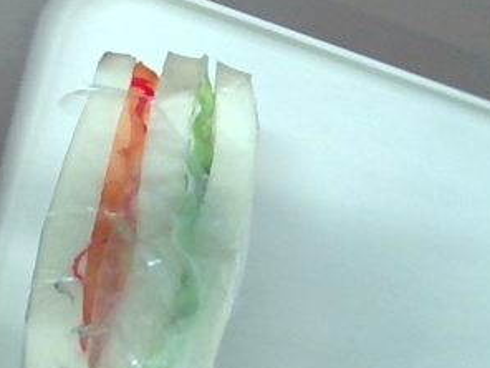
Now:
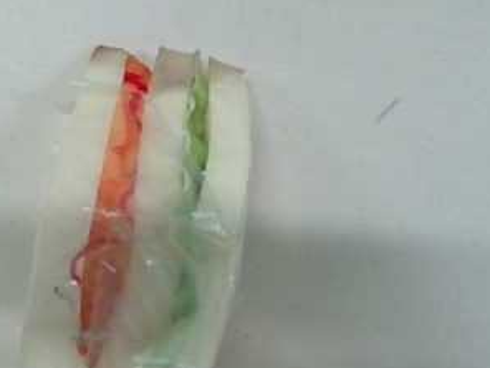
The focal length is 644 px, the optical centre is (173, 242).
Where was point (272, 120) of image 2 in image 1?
[468, 239]
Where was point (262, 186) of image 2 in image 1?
[452, 279]
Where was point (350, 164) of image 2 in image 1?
out of view
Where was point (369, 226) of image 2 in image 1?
out of view
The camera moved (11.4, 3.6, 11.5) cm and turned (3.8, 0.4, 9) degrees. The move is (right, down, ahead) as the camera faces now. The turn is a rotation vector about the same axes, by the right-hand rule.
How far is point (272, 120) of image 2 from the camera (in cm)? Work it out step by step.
In image 1: (468, 239)
Lens distortion: small
With the camera's turn undone = (468, 239) rotated by (-3.8, -0.4, -9) degrees = (462, 236)
Shift in x = 462 - 272 = 190 px
Pixels from centre = 462 - 173 = 289 px
Depth = (focal length × move right - pixels from centre × move ahead) / shift = (644 × 11.4 - 289 × 11.5) / 190 = (7341.6 - 3323.5) / 190 = 4018.1 / 190 = 21.1 cm
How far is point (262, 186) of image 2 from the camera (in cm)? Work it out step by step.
In image 1: (452, 279)
Lens distortion: small
With the camera's turn undone = (452, 279) rotated by (-3.8, -0.4, -9) degrees = (453, 278)
Shift in x = 453 - 262 = 191 px
Pixels from centre = 453 - 173 = 280 px
Depth = (focal length × move right - pixels from centre × move ahead) / shift = (644 × 11.4 - 280 × 11.5) / 191 = (7341.6 - 3220) / 191 = 4121.6 / 191 = 21.6 cm
